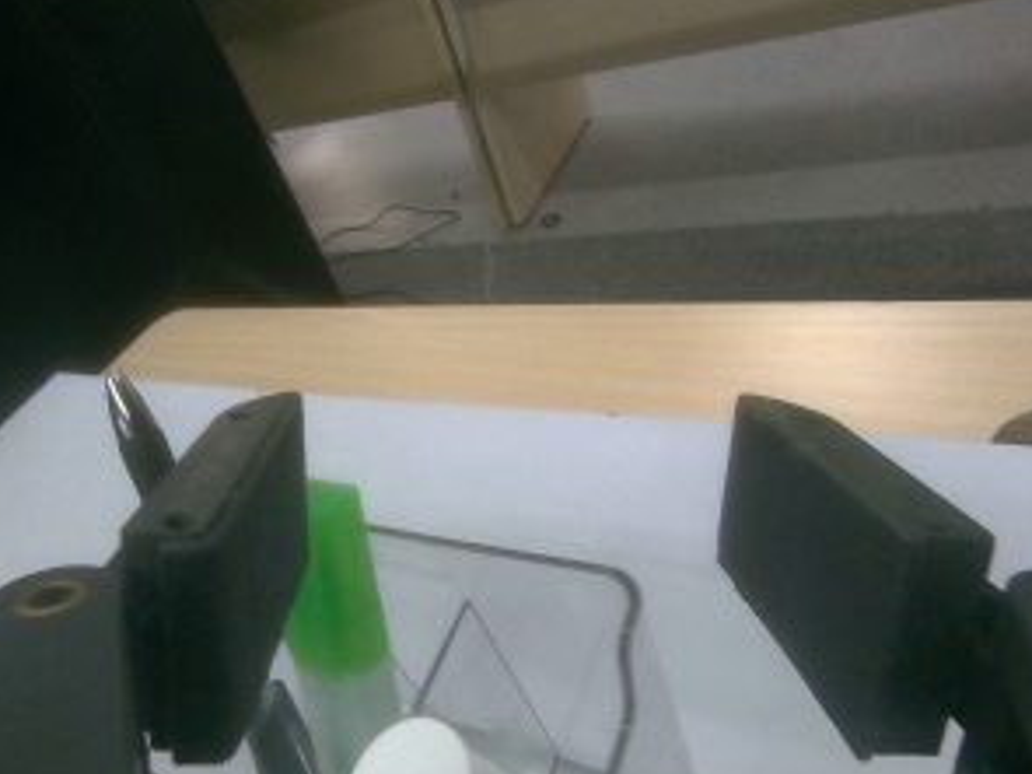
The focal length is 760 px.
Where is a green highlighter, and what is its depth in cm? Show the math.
Position in the image: (337, 635)
Edge pixels: (293, 652), (386, 633)
Apparent span = √((386 - 293)² + (652 - 633)²) = 95 px
Actual span ≈ 2.0 cm
Distance = focal length × actual span / apparent span = 760 × 2.0 / 95 = 16.0 cm
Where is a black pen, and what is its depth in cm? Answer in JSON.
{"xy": [145, 453], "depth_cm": 18.4}
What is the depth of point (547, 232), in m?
1.76
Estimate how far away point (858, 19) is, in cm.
127.7
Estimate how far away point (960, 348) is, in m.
0.30
